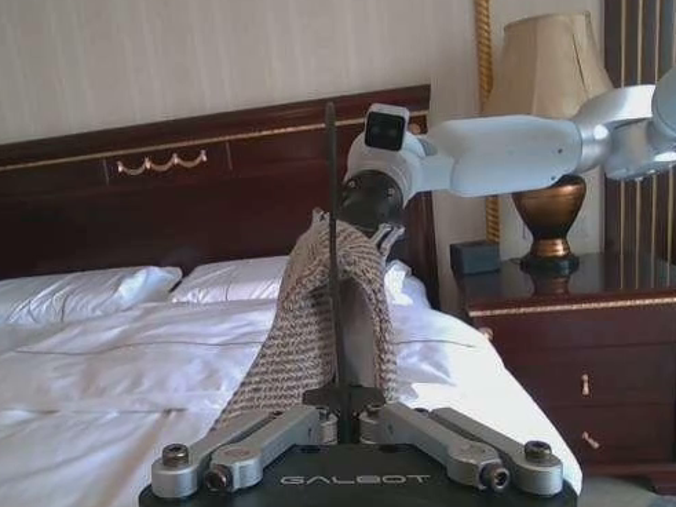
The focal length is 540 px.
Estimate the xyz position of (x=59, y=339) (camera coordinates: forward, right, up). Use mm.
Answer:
(1239, -658, -204)

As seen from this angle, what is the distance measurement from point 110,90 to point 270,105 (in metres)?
0.603

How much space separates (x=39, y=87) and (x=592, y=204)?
205.1 cm

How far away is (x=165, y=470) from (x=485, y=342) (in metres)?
1.069

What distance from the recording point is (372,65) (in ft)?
6.206

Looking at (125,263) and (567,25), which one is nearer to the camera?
(567,25)

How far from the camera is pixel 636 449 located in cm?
151.0

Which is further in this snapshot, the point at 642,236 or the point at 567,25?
the point at 642,236

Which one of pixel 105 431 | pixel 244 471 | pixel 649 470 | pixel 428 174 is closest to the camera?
pixel 244 471

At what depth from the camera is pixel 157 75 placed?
195.2 cm

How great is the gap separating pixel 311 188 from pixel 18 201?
1.149m

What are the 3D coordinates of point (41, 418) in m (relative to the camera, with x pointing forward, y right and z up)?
(0.979, -0.559, -0.311)

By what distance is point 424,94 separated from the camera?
1830 mm

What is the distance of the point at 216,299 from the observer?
1.544 m

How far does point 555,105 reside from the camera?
1.493 meters

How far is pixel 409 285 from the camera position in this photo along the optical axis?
5.687 ft

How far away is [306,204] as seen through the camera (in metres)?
1.952
